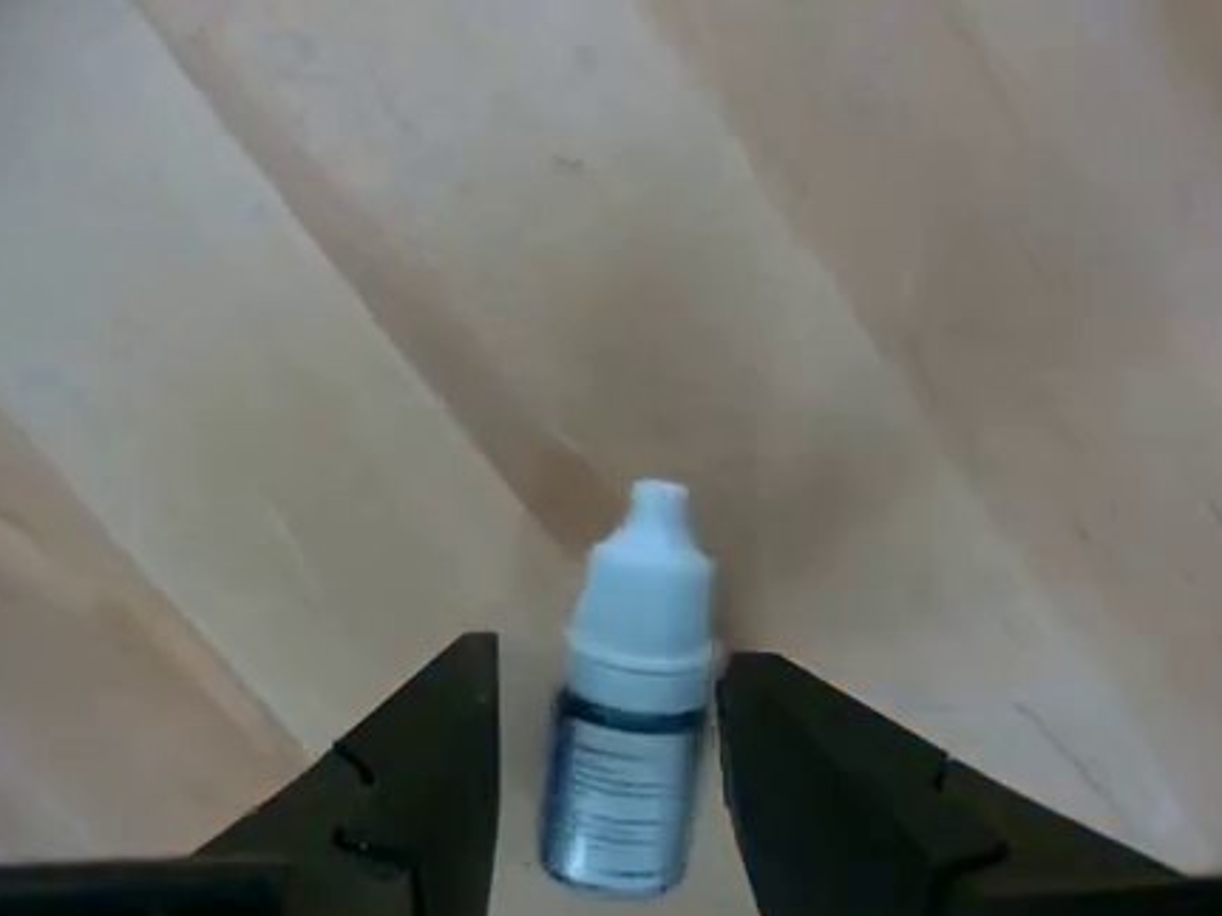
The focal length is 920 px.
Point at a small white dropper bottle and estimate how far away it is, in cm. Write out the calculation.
Position in the image: (630, 696)
Endpoints: (604, 895), (665, 483)
Size in the image = √((665 − 604)² + (895 − 483)²) = 416 px
Physical size ≈ 5.1 cm
Distance = focal length × physical size / size in the image = 920 × 5.1 / 416 = 11.3 cm
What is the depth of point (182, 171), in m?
0.108
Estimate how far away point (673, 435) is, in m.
0.116
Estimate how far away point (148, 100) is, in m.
0.106
